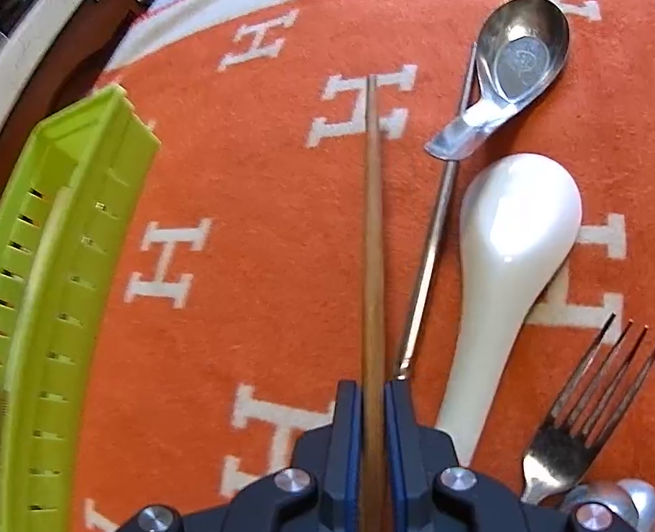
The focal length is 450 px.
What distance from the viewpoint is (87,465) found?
188mm

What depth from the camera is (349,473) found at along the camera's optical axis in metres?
0.080

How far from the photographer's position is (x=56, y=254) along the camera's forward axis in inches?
7.38

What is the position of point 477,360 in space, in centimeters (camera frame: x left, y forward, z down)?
(-4.3, 12.0, 2.7)

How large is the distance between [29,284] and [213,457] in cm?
20.6

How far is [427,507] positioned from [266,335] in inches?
4.18

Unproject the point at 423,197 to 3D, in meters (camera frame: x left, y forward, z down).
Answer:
(-0.035, 0.159, -0.025)

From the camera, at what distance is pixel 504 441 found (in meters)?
0.117

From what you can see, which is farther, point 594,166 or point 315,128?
point 315,128

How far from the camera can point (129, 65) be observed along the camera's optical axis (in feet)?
1.079

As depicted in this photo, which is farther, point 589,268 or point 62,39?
point 62,39

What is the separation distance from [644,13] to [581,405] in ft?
0.592

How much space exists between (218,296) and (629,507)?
0.170 meters

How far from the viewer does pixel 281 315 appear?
16.7 centimetres

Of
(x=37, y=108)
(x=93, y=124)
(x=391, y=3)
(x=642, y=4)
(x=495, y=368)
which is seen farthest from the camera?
(x=37, y=108)

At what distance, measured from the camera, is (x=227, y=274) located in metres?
0.187

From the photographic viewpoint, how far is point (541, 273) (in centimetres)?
11.7

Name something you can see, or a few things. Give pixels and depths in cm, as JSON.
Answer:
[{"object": "short steel spoon", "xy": [522, 56], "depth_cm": 15.4}, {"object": "brown wooden chopstick", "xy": [372, 212], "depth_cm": 15.0}, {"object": "long thin steel stick", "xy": [430, 242], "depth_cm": 14.7}, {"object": "fork", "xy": [555, 457], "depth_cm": 10.7}, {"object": "white ceramic spoon", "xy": [504, 249], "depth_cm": 12.1}]
